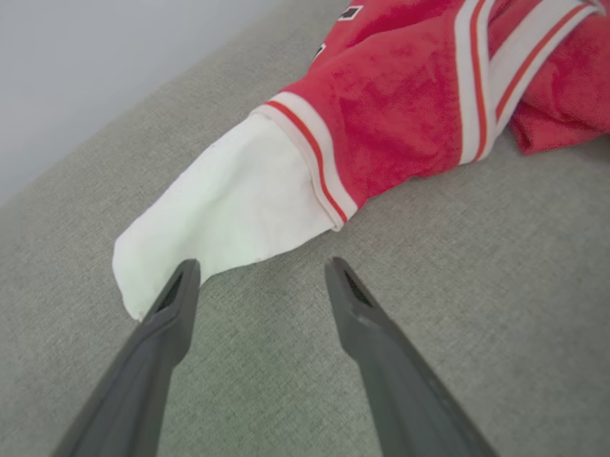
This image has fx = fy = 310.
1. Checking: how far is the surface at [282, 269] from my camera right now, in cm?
about 17.5 centimetres
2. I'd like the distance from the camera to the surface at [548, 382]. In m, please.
about 0.151 metres
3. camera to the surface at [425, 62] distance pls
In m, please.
about 0.158 metres
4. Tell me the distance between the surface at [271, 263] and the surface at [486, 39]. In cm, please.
about 15.9 centimetres
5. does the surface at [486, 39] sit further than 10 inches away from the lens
no
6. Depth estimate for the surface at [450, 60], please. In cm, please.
about 16.0 centimetres
